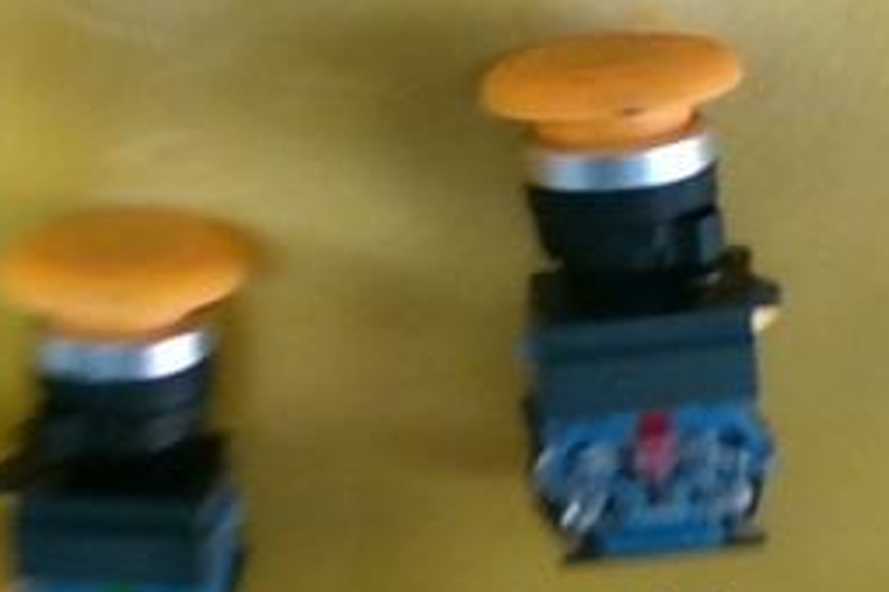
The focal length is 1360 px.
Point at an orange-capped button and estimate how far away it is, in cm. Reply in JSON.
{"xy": [603, 89], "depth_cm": 20.1}
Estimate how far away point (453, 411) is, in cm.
23.7
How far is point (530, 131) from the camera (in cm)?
21.0
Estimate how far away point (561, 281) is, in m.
0.213
